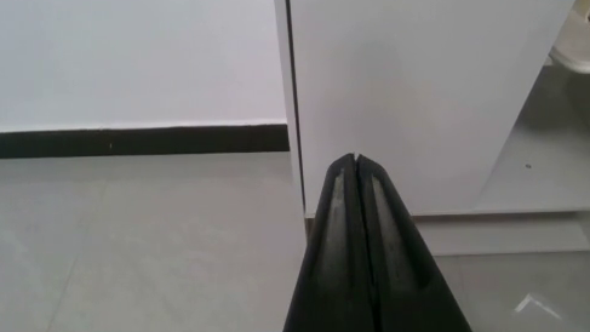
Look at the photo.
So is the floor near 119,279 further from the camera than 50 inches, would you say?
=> no
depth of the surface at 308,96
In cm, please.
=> Looks like 34.1 centimeters.
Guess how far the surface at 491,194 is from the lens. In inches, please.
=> Approximately 19.1 inches.
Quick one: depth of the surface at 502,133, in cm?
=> It's roughly 37.3 centimeters from the lens.
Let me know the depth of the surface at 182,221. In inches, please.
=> Roughly 24.9 inches.
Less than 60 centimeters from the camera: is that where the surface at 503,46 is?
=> yes
